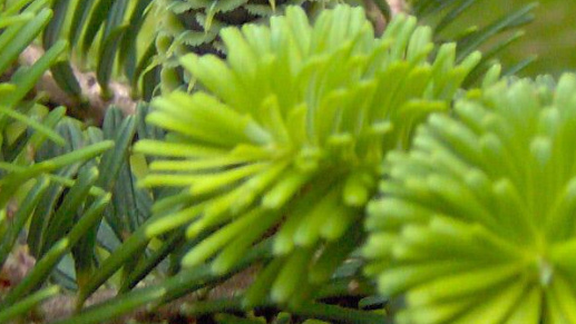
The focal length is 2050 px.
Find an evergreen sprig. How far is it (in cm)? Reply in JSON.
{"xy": [292, 139], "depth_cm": 28.9}
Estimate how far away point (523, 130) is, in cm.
28.0
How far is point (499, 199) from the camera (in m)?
0.274
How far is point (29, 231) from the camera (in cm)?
32.9
